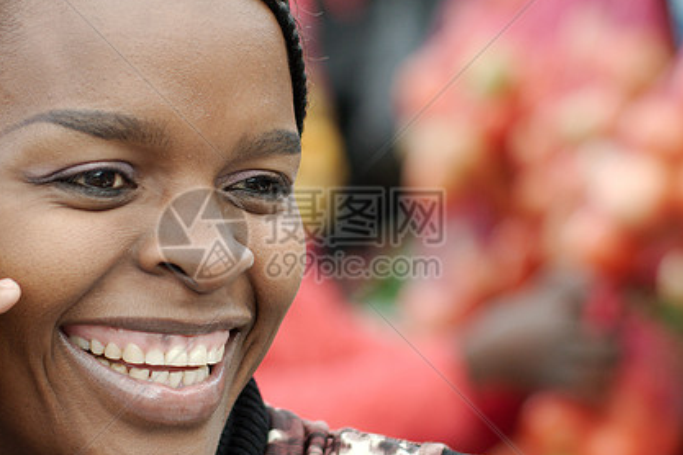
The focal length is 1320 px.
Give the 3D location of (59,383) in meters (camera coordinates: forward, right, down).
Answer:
(1.10, -0.24, 0.13)

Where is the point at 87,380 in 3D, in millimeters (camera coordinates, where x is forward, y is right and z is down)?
(1094, -212, 128)

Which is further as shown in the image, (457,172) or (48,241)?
(457,172)

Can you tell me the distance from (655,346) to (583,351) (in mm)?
167

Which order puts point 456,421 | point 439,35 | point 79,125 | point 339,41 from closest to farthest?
point 79,125, point 456,421, point 439,35, point 339,41

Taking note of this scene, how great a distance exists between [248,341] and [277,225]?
0.11m

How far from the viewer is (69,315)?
1087mm

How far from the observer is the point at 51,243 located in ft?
3.51

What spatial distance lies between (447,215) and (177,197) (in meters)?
2.32

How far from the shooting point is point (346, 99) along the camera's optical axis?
16.2 ft

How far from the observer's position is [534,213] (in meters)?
3.07

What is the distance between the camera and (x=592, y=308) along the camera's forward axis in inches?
111

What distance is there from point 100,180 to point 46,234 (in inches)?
2.5

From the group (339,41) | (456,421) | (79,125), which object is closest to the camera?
(79,125)

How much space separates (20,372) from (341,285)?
312cm

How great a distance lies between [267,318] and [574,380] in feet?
5.58

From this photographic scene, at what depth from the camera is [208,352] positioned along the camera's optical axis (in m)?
1.14

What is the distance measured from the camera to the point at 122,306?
1.09 m

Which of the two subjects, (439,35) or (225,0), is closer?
(225,0)

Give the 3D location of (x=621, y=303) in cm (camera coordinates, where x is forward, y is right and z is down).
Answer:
(282, 59, 16)

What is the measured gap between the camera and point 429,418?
2.64m

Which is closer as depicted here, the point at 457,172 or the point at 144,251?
the point at 144,251

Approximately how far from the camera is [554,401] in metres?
2.86
